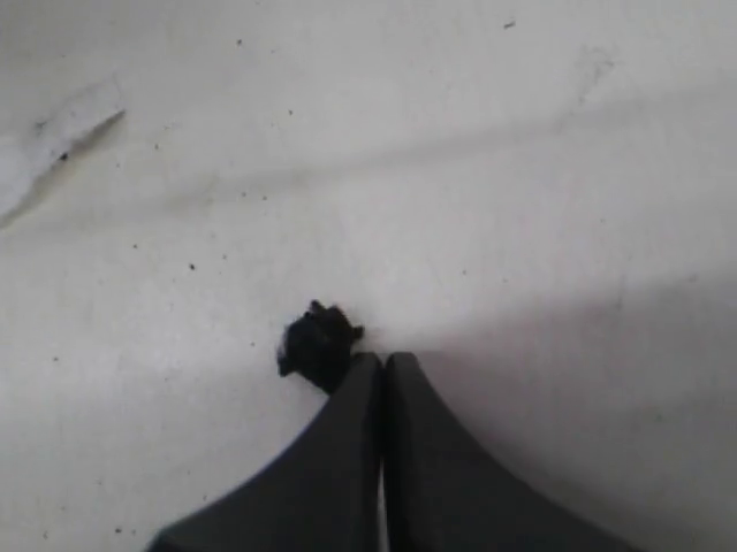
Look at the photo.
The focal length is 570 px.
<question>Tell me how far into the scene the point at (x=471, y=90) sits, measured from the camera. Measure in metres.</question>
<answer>0.143</answer>
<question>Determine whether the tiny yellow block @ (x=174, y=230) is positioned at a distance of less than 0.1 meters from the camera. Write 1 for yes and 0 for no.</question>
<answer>not visible</answer>
